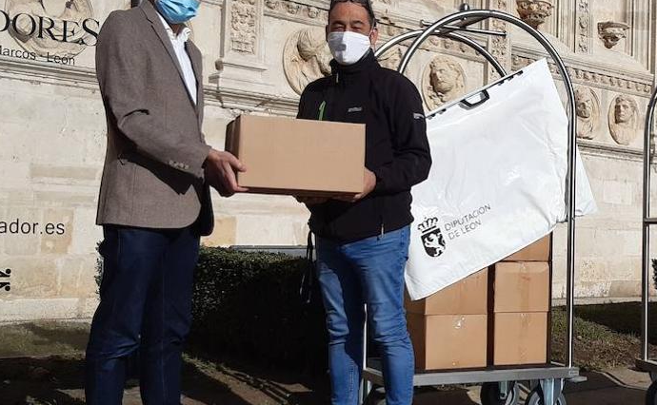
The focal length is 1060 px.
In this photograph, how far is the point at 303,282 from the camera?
19.1 feet

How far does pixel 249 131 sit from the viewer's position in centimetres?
451

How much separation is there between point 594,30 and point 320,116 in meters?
12.6

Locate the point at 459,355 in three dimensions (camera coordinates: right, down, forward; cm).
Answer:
(74, 86, 597)

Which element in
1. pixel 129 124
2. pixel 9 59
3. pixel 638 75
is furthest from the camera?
pixel 638 75

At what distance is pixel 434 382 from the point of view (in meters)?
5.77

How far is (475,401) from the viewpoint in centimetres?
691

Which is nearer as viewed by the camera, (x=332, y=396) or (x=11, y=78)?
(x=332, y=396)

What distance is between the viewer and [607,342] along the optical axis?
9480 mm

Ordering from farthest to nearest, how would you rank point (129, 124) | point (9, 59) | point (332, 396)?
point (9, 59)
point (332, 396)
point (129, 124)

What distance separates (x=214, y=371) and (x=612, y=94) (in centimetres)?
1124

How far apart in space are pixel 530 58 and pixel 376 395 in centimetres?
1036

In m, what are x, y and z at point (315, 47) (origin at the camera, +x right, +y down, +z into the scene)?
(-0.15, -1.81, 12.40)

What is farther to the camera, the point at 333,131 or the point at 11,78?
the point at 11,78

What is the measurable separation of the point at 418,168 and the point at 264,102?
701 centimetres

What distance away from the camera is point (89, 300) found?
356 inches

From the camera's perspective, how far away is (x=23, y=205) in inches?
238

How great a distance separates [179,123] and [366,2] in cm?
116

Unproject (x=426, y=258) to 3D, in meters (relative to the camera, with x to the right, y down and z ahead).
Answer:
(0.53, 0.30, 5.76)

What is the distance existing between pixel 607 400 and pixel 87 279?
13.5ft

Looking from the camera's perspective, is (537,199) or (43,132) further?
(43,132)

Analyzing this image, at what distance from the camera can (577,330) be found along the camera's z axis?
9.89 m

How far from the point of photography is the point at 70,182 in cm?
1026
